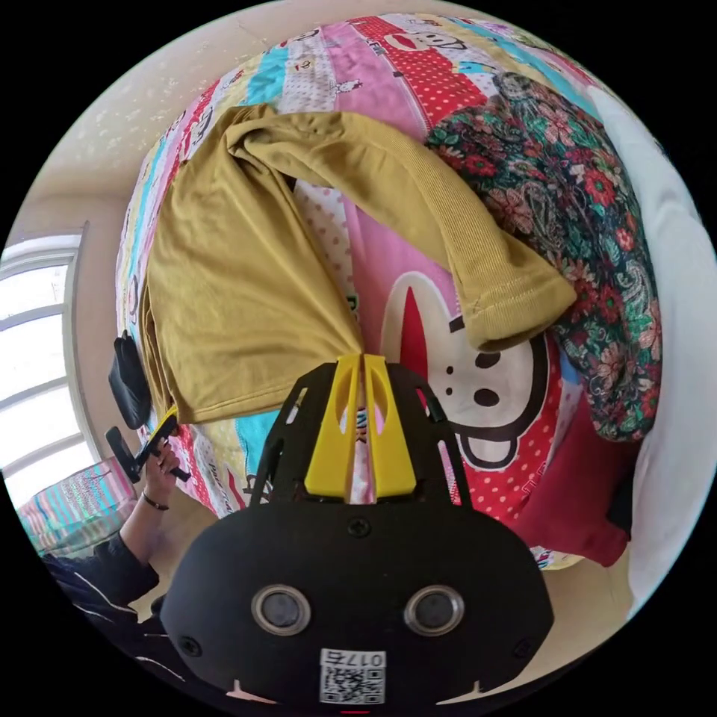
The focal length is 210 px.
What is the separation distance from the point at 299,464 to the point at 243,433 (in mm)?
291

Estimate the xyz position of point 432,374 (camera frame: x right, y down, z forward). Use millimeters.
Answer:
(75, 9, 194)

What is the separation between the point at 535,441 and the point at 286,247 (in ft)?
1.086

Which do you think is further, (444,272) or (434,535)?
(444,272)

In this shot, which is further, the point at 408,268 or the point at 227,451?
the point at 227,451

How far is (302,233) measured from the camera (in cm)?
18.6

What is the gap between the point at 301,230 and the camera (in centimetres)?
18.6

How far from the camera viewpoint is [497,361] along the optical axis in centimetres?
16.7

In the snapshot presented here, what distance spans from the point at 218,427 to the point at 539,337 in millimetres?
478

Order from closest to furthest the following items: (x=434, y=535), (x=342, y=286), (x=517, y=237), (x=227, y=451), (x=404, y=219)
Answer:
1. (x=434, y=535)
2. (x=517, y=237)
3. (x=404, y=219)
4. (x=342, y=286)
5. (x=227, y=451)

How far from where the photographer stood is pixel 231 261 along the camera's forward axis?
218mm

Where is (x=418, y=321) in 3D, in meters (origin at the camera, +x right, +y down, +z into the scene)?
(0.060, -0.042, 0.191)

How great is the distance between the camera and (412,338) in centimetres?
19.7

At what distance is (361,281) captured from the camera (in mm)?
206

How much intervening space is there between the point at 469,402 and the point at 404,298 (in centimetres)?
12.1

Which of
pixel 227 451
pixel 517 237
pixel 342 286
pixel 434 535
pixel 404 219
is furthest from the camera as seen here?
pixel 227 451

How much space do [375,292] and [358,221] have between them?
0.265ft

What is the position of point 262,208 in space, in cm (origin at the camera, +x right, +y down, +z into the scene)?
(-11.0, -18.2, 18.8)

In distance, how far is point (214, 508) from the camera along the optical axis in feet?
1.360

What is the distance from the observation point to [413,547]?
0.039 metres

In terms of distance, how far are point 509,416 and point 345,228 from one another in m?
0.259

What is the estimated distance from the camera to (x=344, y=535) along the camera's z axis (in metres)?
0.042

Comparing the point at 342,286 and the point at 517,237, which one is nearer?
the point at 517,237
